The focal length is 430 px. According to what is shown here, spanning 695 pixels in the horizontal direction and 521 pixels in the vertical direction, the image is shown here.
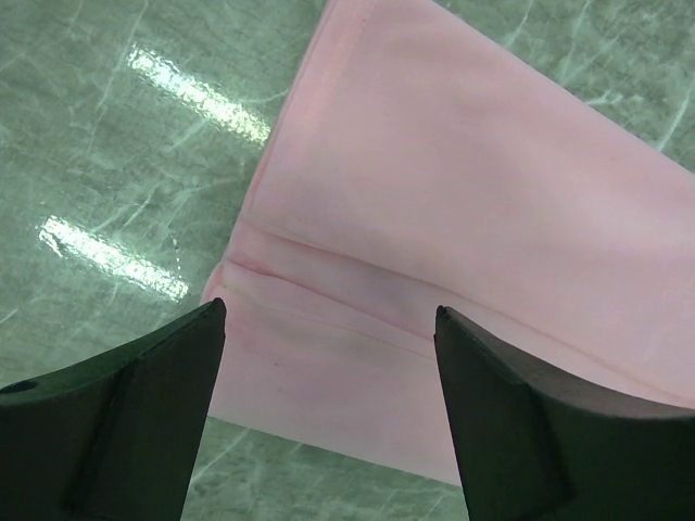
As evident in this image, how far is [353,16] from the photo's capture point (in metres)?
0.208

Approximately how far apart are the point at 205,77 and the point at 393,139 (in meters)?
0.097

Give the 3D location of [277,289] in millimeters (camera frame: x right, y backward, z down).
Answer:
(-37, -227, 14)

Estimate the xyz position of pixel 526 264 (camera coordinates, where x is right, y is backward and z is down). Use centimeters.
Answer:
(10.9, -25.7, 0.1)

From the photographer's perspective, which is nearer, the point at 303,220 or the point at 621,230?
the point at 303,220

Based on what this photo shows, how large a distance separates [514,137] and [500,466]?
0.200 meters

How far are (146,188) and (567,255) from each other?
24.3 cm

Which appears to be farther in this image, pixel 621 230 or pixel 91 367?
pixel 621 230

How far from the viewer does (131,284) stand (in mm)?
211

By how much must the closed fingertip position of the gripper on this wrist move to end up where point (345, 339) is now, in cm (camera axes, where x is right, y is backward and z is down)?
(0.6, -9.2, 2.5)

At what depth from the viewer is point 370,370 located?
9.81 inches

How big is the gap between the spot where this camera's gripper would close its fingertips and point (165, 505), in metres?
0.073

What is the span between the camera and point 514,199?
24.7cm

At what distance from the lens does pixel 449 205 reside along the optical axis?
0.239m

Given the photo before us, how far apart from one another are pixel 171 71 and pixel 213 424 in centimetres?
18.4

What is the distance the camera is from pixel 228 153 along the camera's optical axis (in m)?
0.209

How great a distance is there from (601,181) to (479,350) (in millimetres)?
211

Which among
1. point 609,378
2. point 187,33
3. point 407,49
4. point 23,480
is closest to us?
point 23,480

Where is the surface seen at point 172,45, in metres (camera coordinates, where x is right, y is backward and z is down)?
(-0.080, -0.194, -0.101)

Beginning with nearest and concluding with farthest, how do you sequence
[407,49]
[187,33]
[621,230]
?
[187,33] → [407,49] → [621,230]

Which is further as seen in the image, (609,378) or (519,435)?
(609,378)

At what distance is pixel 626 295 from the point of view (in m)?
0.279

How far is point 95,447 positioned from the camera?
0.243ft

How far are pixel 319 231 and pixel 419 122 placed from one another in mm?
79

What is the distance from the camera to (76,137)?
193 millimetres

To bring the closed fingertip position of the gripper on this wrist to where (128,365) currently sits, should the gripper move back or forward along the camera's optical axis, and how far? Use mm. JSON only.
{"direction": "back", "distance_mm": 60}

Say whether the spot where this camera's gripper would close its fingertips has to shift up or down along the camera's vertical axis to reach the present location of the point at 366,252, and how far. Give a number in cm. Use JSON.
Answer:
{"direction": "up", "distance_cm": 2.4}
